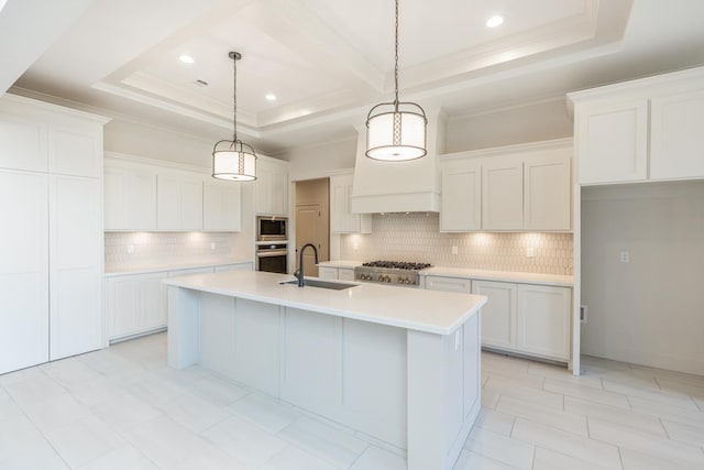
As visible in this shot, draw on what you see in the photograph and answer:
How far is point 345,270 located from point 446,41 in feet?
10.1

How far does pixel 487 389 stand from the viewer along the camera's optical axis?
298 cm

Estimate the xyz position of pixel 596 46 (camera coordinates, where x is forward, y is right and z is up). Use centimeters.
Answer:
(290, 211, 162)

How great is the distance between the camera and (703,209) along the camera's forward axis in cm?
316

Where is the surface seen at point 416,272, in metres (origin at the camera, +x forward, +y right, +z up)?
(4.22, 0.81, -0.47)

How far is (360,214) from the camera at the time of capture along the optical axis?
4977mm

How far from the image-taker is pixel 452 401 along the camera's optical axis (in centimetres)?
205

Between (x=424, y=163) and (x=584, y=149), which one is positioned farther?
(x=424, y=163)

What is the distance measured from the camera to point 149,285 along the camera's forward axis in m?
4.34

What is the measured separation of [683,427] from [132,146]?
21.0 ft

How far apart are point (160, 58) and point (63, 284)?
259cm

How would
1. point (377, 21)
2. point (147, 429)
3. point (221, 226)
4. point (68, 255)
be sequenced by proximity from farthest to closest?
point (221, 226) > point (68, 255) > point (377, 21) > point (147, 429)

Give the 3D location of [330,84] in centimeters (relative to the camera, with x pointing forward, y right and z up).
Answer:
(417, -27, 186)

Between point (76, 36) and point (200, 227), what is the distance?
2861 mm

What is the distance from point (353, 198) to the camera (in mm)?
4828

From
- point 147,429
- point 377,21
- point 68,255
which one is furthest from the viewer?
point 68,255

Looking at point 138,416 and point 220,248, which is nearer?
point 138,416

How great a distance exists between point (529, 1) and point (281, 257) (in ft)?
16.6

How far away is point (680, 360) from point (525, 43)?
11.2 ft

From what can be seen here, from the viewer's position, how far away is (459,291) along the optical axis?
13.0 ft

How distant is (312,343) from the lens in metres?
2.53

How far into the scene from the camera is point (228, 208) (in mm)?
5543
